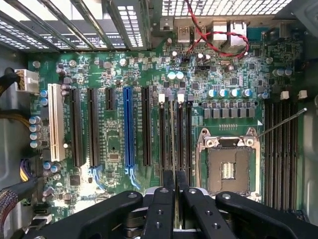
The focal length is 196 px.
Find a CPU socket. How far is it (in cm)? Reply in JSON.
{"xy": [228, 167], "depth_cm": 23.3}
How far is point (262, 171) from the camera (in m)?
0.235
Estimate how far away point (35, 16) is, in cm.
14.4
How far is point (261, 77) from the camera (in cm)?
23.0
